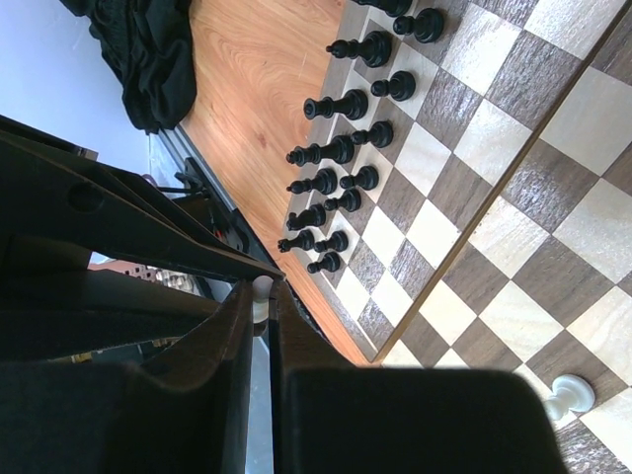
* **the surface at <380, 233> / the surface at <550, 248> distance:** 108 millimetres
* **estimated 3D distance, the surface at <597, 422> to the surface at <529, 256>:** 76 millimetres
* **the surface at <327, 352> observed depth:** 83 millimetres
